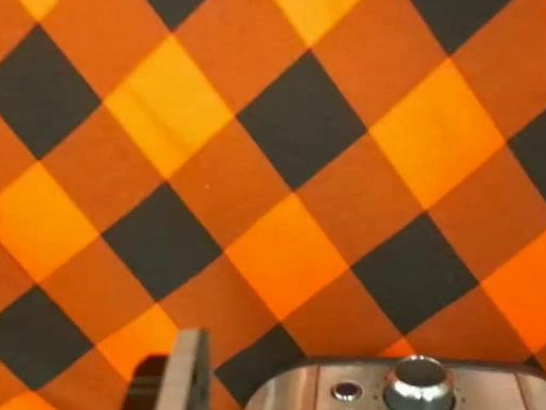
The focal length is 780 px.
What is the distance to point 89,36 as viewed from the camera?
1.028 ft

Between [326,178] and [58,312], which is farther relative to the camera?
[58,312]

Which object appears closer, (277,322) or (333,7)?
(333,7)

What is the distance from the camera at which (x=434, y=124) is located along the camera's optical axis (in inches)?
12.02

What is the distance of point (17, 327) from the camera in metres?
0.358

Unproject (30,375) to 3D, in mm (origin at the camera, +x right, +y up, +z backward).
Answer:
(-116, -82, -366)

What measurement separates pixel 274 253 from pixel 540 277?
0.110 m

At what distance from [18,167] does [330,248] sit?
0.450ft

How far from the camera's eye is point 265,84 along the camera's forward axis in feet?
1.016

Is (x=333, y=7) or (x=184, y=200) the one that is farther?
(x=184, y=200)

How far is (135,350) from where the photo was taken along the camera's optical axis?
354 mm

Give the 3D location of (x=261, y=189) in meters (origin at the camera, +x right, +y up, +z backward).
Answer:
(-0.005, 0.006, -0.323)

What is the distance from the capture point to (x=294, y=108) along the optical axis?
0.311 metres

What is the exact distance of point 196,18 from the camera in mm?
306

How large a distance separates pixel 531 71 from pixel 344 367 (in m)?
0.134

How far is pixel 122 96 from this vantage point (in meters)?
0.319

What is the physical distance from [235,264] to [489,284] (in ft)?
0.352

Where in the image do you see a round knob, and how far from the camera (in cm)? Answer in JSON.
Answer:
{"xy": [418, 389], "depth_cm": 26.9}
